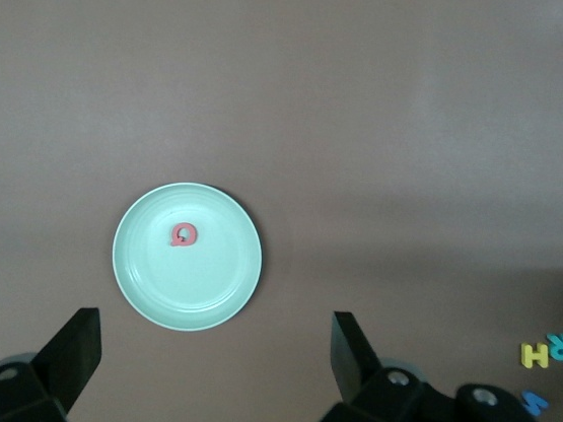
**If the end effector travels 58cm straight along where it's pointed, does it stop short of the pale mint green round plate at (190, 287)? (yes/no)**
No.

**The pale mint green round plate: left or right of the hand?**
Left.

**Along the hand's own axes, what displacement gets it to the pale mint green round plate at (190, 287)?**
6.1cm to the left, 11.5cm down, 36.9cm forward.

